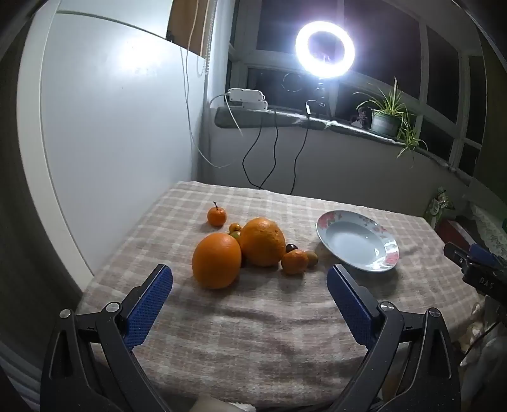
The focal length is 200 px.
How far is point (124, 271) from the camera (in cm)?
24.0
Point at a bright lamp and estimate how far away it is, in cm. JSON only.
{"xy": [323, 69], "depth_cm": 61.4}
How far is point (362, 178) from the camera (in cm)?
71.7
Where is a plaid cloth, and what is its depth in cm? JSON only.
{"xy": [270, 339], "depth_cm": 18.5}
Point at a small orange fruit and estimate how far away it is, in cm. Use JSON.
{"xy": [294, 262], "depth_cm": 26.1}
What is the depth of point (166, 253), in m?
0.287
